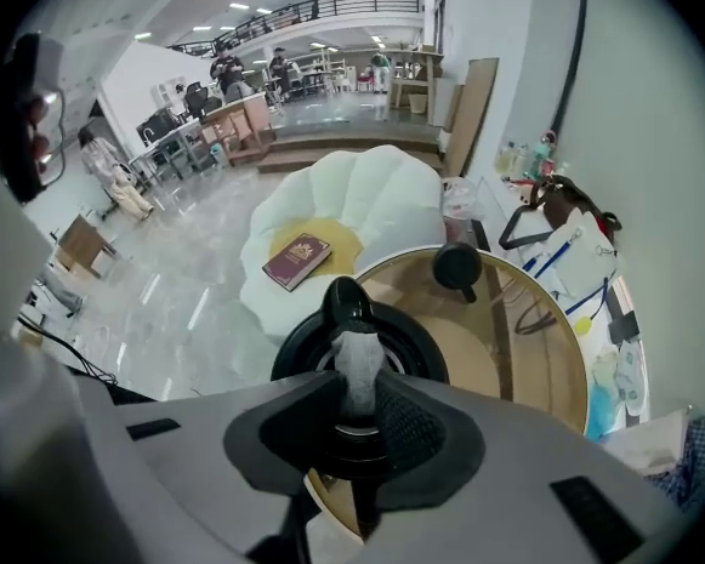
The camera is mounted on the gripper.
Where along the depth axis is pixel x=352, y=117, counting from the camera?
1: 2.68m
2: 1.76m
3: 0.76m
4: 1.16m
2: 1.76m
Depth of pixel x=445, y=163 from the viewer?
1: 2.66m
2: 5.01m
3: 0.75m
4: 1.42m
4: 1.42m
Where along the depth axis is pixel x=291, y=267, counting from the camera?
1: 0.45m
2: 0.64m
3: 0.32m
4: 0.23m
2: 0.64m
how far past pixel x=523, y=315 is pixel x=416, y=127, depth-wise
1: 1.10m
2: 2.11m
1: 1.10m
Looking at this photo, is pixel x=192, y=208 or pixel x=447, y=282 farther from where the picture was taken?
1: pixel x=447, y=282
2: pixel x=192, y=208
2: pixel x=192, y=208
